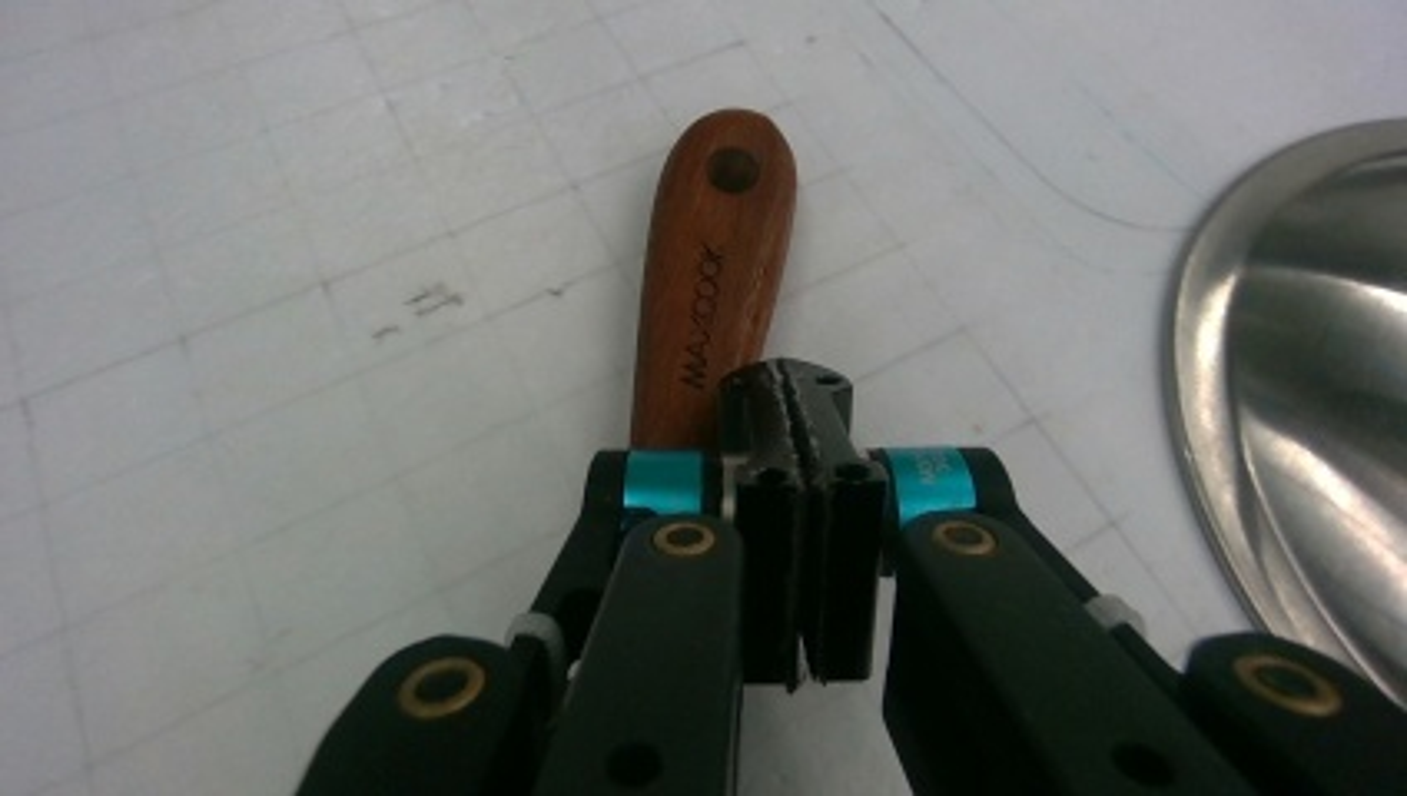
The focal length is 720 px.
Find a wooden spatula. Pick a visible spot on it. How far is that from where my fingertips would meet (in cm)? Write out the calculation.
Where the fingertips would meet: pixel (760, 438), depth ≈ 11.2 cm
Wooden spatula: pixel (711, 283), depth ≈ 10.0 cm
Forward = object depth - fingertip depth = 10.0 - 11.2 = -1.2 cm
Right of the fingertips ≈ -0.8 cm
Down from the fingertips ≈ -2.2 cm
Straight-line distance = sqrt(forward^2 + right^2 + down^2) = sqrt((-1.2)^2 + (-0.8)^2 + (-2.2)^2) = 2.6 cm
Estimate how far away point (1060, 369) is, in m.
0.122
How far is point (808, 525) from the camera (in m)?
0.074
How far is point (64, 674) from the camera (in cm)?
9.7
